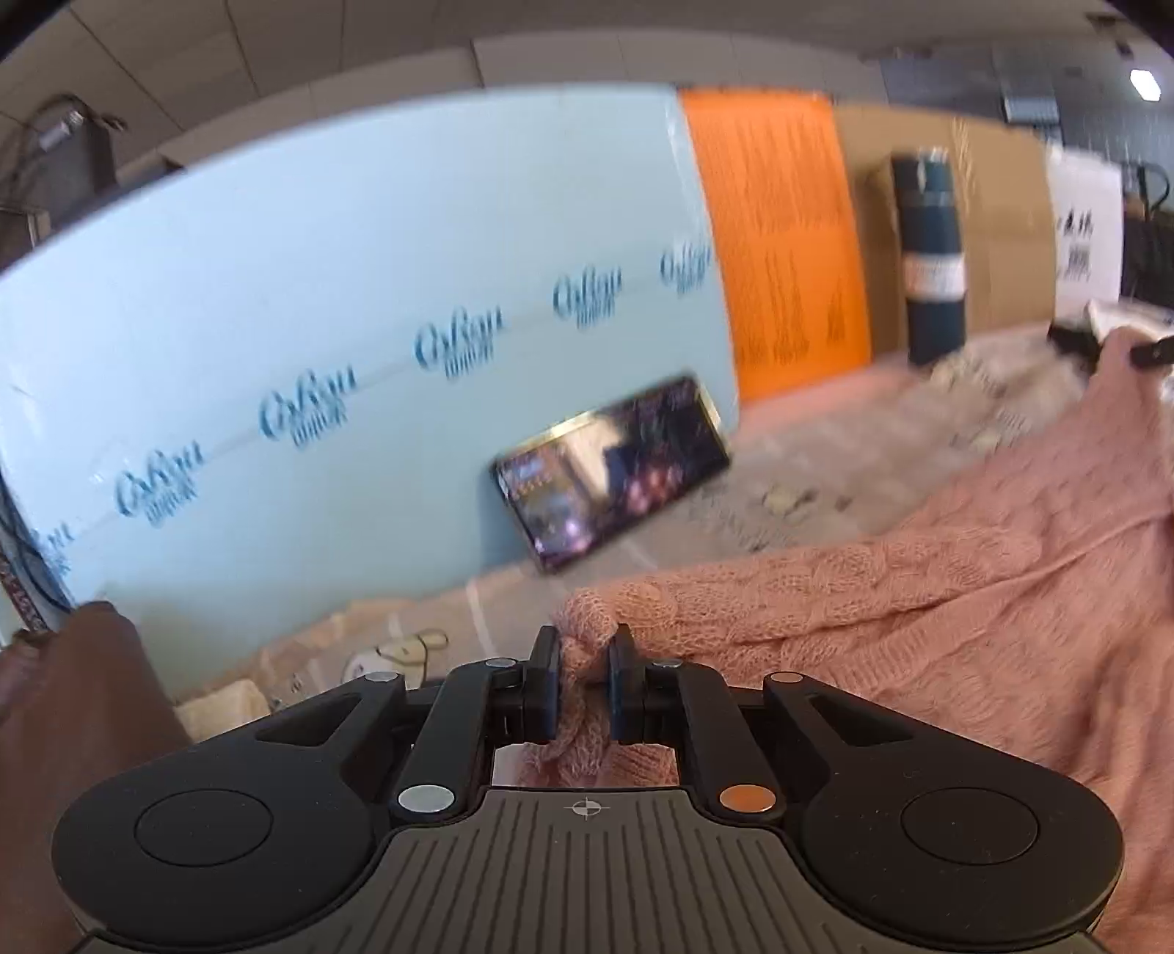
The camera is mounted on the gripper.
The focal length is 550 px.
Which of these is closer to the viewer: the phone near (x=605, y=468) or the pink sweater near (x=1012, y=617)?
the pink sweater

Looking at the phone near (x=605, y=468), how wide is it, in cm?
approximately 7.4 cm

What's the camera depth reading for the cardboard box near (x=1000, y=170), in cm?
approximately 44.4 cm

